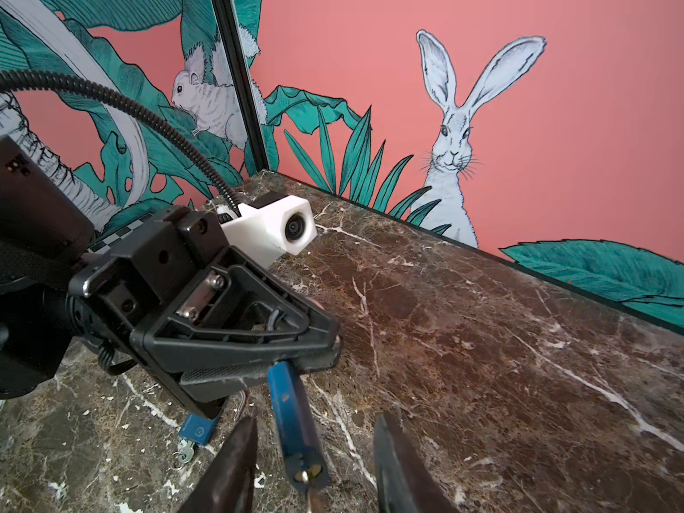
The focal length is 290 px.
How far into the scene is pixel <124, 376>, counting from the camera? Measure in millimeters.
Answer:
Maybe 383 millimeters.
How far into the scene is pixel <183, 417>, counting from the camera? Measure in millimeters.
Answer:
Maybe 342 millimeters.
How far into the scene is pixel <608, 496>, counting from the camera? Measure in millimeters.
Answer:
Maybe 287 millimeters.
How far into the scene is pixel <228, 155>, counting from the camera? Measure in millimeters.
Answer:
Maybe 774 millimeters.
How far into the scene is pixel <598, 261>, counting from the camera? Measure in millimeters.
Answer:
Maybe 457 millimeters.
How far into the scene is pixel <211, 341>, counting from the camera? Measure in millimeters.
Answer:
Maybe 117 millimeters.
